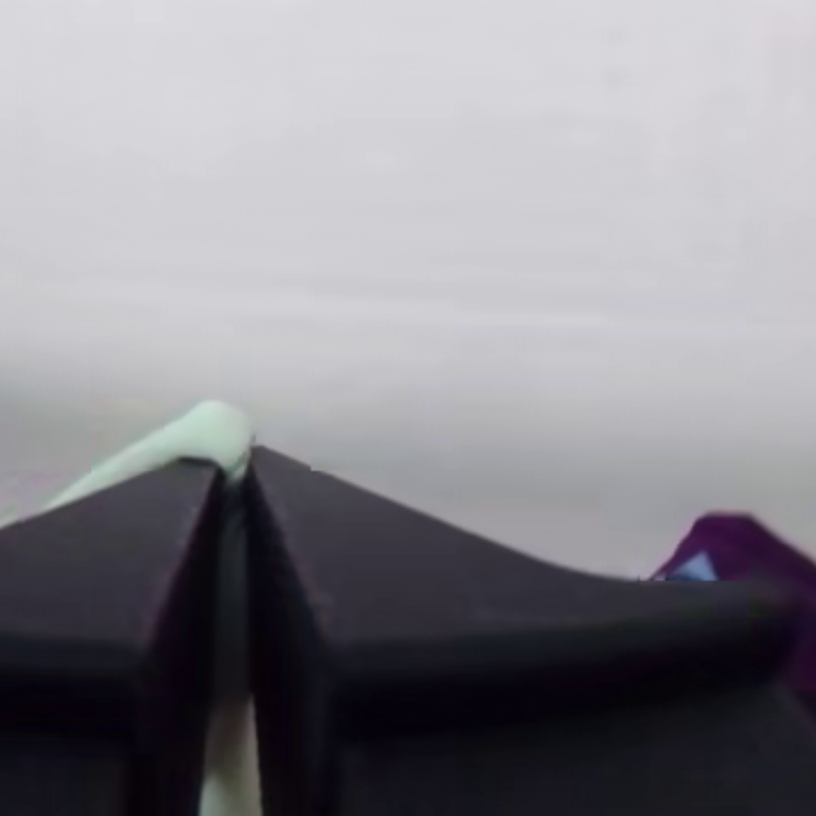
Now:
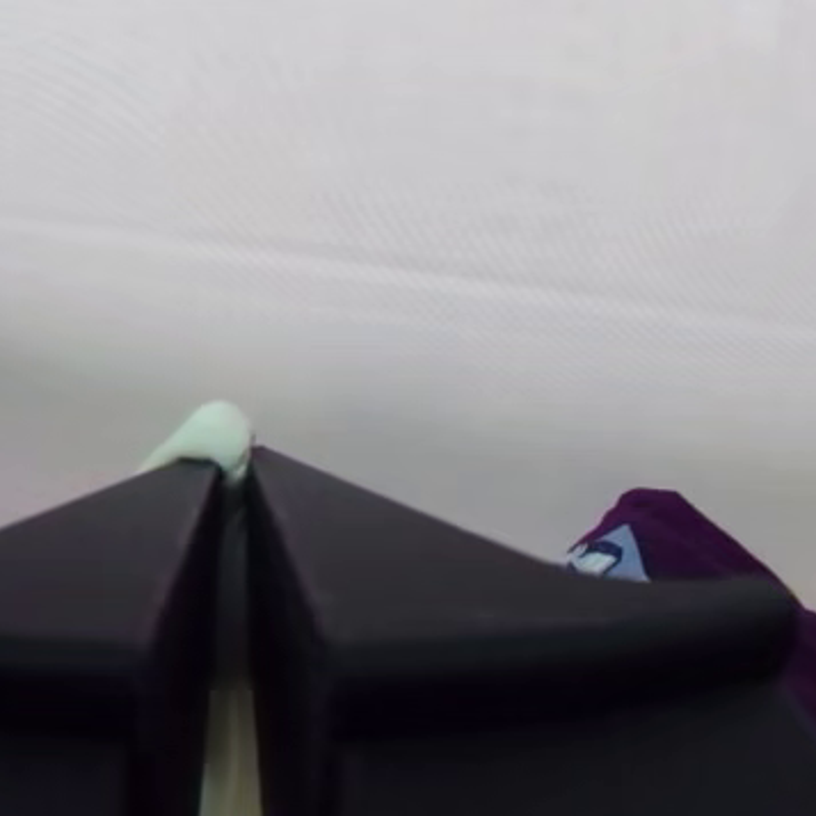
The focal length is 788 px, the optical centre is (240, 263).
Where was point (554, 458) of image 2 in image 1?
[624, 475]
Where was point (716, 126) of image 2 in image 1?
[765, 129]
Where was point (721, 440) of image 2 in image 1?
[789, 442]
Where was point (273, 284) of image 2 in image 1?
[330, 327]
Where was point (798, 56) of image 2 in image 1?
out of view
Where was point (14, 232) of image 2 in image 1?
[64, 293]
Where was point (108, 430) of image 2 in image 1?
hidden
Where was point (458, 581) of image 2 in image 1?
on the gripper
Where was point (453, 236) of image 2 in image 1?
[509, 265]
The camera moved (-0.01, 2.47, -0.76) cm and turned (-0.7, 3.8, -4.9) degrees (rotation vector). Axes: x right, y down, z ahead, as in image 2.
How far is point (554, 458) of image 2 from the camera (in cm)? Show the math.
In image 1: (624, 475)
Lens distortion: too large to triangulate
Estimated depth ≈ 50.1 cm
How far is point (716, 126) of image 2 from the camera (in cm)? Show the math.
In image 1: (765, 129)
Lens distortion: too large to triangulate
Estimated depth ≈ 40.0 cm
